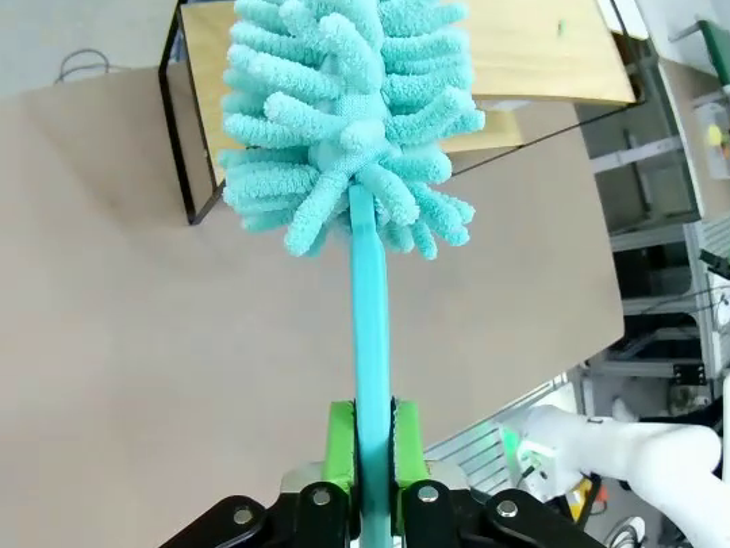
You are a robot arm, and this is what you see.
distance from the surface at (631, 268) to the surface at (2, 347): 2.519 meters
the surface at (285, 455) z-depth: 0.592 meters
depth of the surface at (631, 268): 2.239 meters
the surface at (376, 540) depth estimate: 0.125 meters
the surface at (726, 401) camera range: 1.481 meters
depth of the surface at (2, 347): 0.444 meters
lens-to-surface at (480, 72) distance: 0.340 meters
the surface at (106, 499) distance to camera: 0.481 meters
